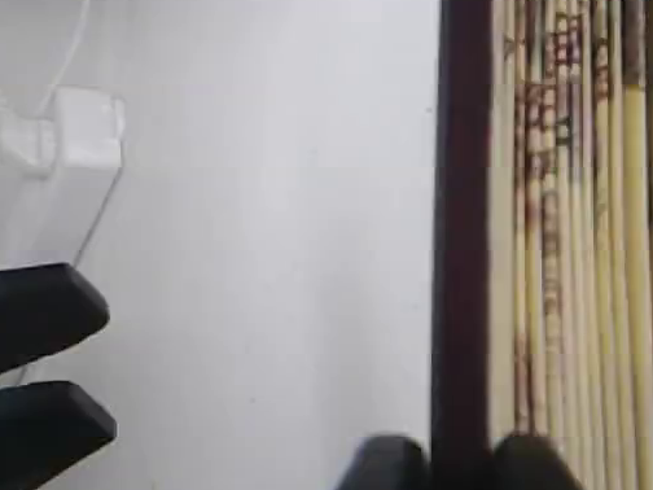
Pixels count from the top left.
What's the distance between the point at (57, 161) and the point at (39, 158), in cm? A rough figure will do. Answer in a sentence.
In the real scene, the point at (57, 161) and the point at (39, 158) are separated by 1cm, point to point.
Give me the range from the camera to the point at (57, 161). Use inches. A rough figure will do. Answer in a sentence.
The distance from the camera to the point at (57, 161) is 26in.
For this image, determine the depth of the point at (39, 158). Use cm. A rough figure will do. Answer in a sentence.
From where the picture was taken, the point at (39, 158) is about 67cm away.
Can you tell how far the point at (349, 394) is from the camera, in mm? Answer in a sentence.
The estimated depth of the point at (349, 394) from the camera is 436mm.
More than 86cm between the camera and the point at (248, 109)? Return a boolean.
False
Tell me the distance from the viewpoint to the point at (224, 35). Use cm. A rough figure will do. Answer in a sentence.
The distance from the camera to the point at (224, 35) is 55cm.
